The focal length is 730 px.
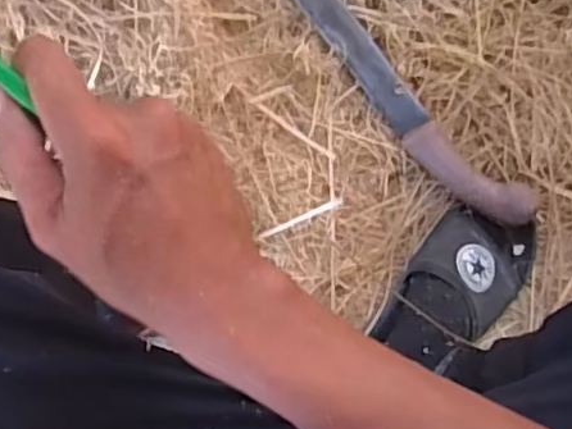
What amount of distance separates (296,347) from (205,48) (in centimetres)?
50.6

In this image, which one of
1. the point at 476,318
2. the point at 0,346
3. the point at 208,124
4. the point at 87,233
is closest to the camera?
the point at 87,233

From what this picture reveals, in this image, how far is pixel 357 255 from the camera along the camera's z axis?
0.708 meters

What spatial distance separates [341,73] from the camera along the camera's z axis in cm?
72.6

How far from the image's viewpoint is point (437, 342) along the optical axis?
58.9 centimetres

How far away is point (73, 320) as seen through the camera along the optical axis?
1.161 ft

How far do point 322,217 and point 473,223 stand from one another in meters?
0.142

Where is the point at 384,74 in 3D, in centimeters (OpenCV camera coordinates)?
(9.2, -12.9, 71.0)

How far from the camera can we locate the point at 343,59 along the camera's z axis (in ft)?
2.335

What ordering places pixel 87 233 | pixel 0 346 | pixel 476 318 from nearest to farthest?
pixel 87 233, pixel 0 346, pixel 476 318

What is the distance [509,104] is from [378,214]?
6.20 inches

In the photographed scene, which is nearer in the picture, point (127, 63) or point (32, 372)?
point (32, 372)

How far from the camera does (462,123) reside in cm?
70.8

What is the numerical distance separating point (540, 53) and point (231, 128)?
0.296 meters

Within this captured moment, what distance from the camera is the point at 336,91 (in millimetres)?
724

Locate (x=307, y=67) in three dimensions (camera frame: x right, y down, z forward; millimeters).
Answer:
(20, -139, 727)

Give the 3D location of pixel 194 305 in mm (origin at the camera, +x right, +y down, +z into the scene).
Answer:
(-37, 37, 292)

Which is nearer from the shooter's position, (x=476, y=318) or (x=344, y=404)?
(x=344, y=404)

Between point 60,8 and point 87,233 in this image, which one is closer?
point 87,233

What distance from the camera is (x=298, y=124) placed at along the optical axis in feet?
2.387

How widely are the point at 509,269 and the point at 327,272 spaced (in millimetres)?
173

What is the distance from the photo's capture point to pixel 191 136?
11.90 inches

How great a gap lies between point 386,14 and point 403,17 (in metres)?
0.016
